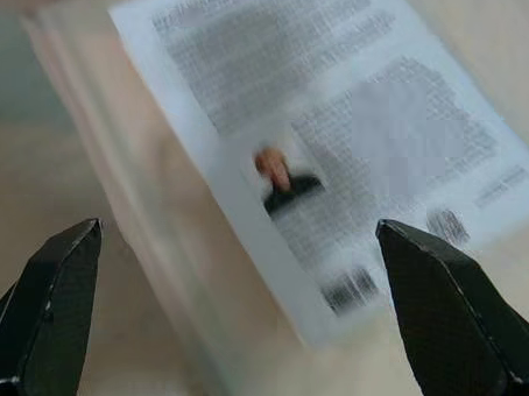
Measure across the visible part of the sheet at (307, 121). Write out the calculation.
Real size ≈ 13.9 cm
Opposite edges: (208, 182), (440, 42)
Size in pixels = √((440 − 208)² + (182 − 42)²) = 271 px
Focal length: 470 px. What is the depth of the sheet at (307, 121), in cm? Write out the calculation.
Depth = focal length × real size ÷ size in pixels = 470 × 13.9 ÷ 271 = 24.1 cm
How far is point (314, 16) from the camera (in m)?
0.250
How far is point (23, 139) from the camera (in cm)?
85.0
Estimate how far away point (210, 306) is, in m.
0.211
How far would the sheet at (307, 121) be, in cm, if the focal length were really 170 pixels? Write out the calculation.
Depth = focal length × real size ÷ size in pixels = 170 × 13.9 ÷ 271 = 8.7 cm
